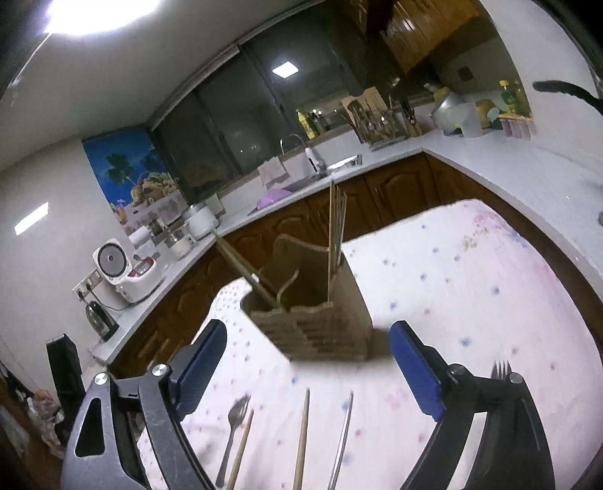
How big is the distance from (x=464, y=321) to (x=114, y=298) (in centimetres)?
176.9

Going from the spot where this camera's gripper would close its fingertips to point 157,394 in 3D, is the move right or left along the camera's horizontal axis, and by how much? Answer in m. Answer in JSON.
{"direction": "left", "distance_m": 0.051}

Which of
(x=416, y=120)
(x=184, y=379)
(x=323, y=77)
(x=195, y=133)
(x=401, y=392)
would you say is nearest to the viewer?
(x=184, y=379)

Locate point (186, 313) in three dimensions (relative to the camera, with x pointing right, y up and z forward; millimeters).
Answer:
(-687, -313, 1180)

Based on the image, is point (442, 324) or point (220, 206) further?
point (220, 206)

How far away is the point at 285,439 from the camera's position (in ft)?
0.777

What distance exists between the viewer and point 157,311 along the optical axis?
1.014 metres

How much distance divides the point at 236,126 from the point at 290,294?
2.076 m

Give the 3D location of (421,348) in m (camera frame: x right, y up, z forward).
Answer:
(0.048, -0.038, 0.084)

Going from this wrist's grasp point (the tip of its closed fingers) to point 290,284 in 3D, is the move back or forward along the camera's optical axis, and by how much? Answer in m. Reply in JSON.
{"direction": "forward", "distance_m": 0.168}

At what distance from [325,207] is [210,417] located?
117.8cm

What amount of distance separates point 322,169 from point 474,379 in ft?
5.546

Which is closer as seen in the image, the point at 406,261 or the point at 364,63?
the point at 406,261

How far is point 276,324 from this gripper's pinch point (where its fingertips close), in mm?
191

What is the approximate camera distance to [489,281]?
0.273 metres

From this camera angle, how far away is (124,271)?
3.943ft

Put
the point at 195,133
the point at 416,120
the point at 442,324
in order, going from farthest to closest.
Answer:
the point at 195,133 > the point at 416,120 > the point at 442,324

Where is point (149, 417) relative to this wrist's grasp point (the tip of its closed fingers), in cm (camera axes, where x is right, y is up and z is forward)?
(-4.8, -1.2, -8.4)

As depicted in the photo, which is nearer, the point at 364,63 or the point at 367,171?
the point at 367,171

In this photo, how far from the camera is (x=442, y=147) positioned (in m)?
0.804

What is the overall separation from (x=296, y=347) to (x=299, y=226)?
112.4 cm

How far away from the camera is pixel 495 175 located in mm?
403

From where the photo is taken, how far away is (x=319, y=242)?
4.700 feet

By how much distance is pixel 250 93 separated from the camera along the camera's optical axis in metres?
1.628

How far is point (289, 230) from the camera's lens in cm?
143.3

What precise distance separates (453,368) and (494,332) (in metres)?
0.238

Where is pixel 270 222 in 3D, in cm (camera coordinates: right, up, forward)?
(-22.7, 22.4, 143.5)
